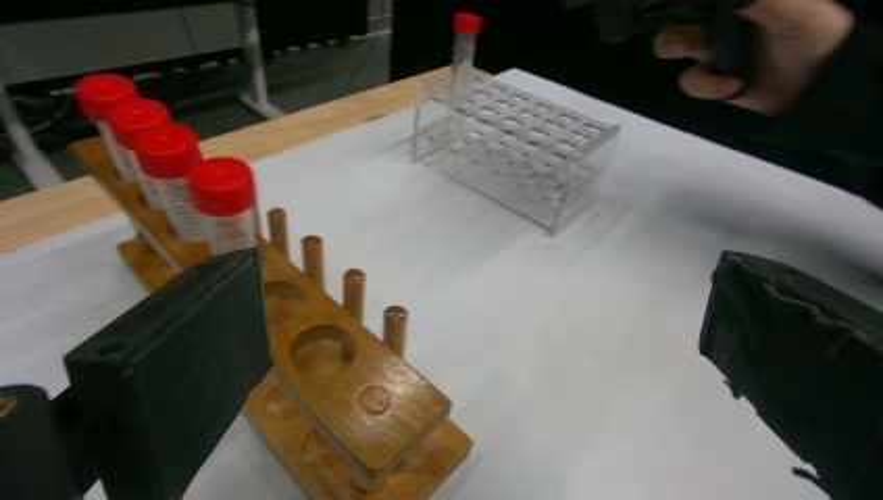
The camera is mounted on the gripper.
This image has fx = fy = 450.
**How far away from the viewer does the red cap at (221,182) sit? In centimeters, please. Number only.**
15.1

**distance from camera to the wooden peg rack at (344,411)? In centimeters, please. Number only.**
14.1

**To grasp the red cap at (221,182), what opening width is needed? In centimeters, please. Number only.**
2.1

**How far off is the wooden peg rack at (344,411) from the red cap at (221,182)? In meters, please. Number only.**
0.085

